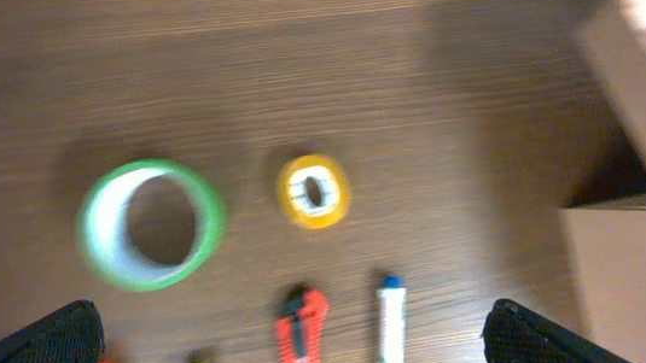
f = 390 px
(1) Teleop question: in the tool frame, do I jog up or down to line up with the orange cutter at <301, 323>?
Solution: Down.
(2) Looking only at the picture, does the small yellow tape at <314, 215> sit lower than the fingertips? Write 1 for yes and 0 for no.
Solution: 0.
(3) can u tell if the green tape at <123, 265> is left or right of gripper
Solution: Left.
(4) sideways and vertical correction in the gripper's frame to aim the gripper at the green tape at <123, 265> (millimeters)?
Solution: 126 mm to the left / 109 mm down.
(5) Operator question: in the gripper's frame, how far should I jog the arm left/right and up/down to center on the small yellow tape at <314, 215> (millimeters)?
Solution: 13 mm to the right / 87 mm down.
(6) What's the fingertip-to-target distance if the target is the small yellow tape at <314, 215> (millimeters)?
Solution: About 213 mm.
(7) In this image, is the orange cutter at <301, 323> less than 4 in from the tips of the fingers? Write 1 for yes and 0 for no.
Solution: 0
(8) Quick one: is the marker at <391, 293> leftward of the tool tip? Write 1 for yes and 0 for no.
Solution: 0
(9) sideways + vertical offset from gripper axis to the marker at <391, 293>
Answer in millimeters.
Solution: 75 mm to the right / 145 mm down.
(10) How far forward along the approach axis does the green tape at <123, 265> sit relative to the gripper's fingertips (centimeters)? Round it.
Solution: About 16 cm.
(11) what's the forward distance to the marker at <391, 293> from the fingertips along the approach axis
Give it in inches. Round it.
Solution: About 7 in.
